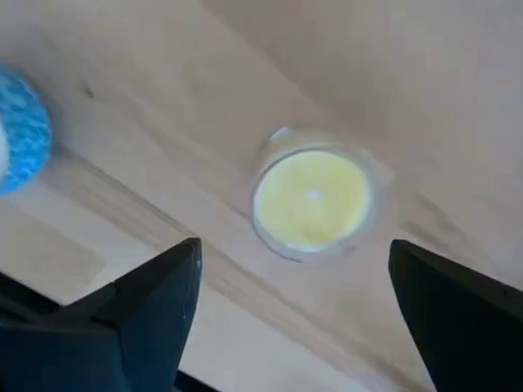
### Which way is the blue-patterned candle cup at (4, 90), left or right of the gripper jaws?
Left

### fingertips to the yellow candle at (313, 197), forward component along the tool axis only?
About 3.8 centimeters

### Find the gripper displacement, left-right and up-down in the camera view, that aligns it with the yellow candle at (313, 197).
Right by 0.8 centimeters, then up by 0.4 centimeters

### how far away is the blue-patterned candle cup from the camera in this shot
About 13.5 centimeters

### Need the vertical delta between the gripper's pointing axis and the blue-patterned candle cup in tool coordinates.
Up by 4.5 centimeters

